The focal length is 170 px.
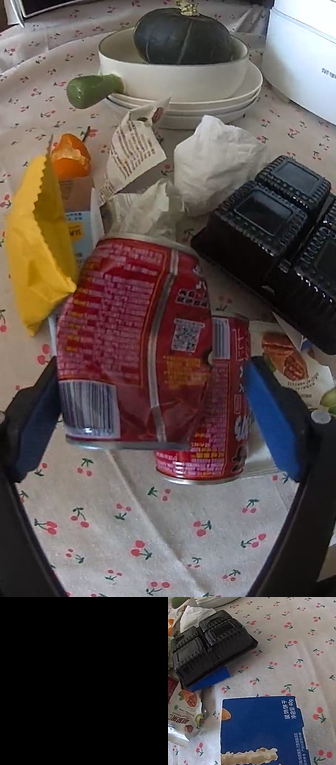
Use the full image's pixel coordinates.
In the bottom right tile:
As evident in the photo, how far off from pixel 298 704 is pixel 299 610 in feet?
0.564

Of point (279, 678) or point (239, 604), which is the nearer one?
point (279, 678)

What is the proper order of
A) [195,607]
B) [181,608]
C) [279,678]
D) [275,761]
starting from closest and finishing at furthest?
1. [275,761]
2. [279,678]
3. [195,607]
4. [181,608]

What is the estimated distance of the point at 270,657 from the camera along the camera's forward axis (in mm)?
229

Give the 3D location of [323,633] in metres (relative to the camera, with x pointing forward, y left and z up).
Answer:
(0.224, -0.094, 0.072)

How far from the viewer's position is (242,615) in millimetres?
311

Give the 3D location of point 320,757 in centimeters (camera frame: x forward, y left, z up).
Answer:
(14.0, -6.3, -6.8)

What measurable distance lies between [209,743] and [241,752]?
114 mm

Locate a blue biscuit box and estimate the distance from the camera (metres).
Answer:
(264, 759), 0.100 metres

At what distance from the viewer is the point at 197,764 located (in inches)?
7.68

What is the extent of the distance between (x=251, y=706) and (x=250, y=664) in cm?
11.9

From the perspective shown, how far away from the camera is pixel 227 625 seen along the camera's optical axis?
0.736 feet

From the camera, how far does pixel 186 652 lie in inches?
8.59

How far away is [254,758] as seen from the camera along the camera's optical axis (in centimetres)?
10.1

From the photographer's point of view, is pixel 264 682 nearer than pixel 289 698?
No

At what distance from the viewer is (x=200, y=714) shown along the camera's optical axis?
0.728ft

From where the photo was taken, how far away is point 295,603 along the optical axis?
28.2 cm

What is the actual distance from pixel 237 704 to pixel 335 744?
3.89 inches
